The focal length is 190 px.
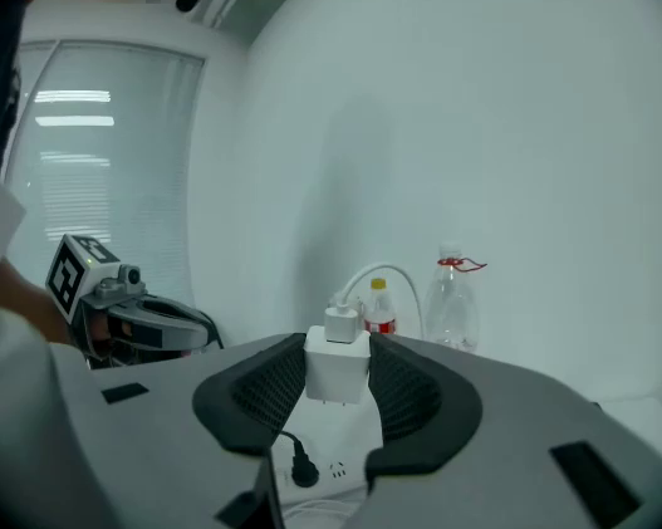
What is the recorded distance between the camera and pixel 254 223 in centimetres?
80.8

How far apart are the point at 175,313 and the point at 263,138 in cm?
79.0

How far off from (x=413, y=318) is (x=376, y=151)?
1.201ft

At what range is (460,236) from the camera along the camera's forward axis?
11.02 inches

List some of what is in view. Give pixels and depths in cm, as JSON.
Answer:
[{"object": "white charger", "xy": [339, 366], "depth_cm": 10.7}]

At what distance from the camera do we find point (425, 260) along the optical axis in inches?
13.16

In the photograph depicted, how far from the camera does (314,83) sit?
0.443m

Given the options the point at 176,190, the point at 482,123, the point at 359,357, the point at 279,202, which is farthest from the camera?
the point at 176,190

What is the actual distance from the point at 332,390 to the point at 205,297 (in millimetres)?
1161

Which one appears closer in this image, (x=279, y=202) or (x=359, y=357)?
(x=359, y=357)

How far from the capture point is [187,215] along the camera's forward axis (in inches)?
35.58

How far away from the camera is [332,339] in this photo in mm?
110

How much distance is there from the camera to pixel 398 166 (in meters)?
0.331

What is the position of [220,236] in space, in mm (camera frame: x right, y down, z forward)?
(-659, -151, 1040)

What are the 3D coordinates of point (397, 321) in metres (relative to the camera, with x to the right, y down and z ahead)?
(0.142, 0.124, 0.392)

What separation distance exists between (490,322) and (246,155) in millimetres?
1110

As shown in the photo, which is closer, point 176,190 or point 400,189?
point 400,189

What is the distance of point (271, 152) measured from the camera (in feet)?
2.139
